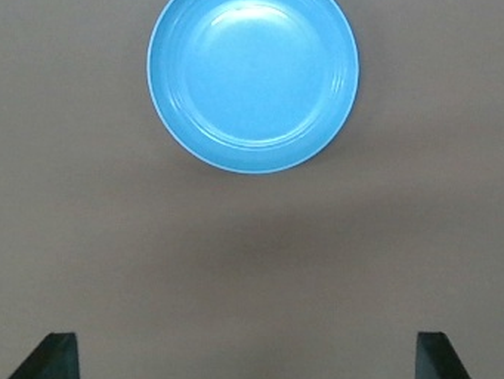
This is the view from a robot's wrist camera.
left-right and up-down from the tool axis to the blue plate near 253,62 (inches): 0.8 to the left / 3.6 up
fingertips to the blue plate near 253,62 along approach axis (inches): 15.5
